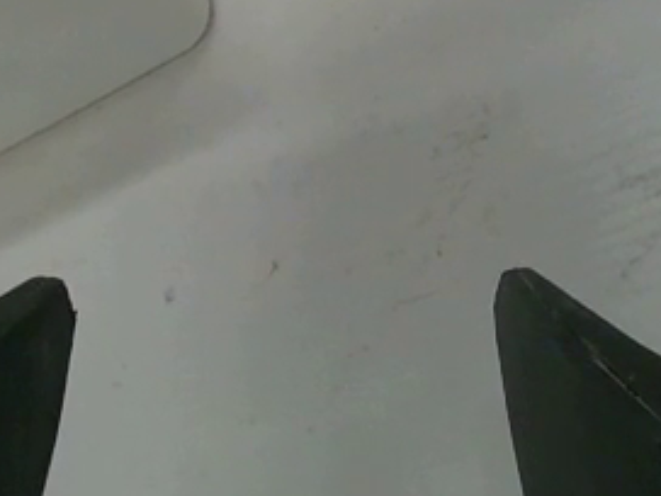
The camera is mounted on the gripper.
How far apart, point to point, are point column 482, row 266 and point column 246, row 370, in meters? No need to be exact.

distance from point column 482, row 266 to point column 246, row 370 is roughly 0.07 meters

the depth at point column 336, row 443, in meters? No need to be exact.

The depth of point column 336, row 443 is 0.22 meters.

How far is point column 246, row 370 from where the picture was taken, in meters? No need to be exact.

Measured from the camera, point column 246, row 370 is 0.24 meters away.

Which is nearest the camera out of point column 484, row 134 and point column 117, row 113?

Of point column 484, row 134 and point column 117, row 113, the shallower in depth is point column 484, row 134.

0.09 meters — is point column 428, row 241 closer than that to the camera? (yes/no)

no

